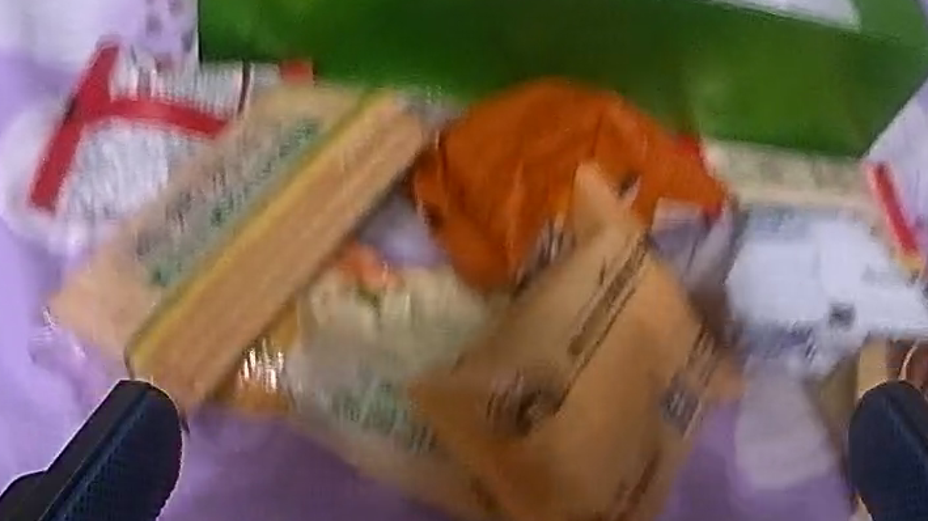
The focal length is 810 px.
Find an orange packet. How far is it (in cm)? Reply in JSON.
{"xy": [553, 160], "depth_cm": 21.7}
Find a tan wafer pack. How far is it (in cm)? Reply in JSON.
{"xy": [251, 251], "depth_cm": 18.0}
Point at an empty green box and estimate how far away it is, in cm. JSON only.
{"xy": [553, 29], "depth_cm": 25.2}
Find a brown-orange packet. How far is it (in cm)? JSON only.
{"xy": [592, 372], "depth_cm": 17.6}
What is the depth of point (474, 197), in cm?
21.1
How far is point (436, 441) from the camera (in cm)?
18.0
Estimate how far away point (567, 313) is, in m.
0.18
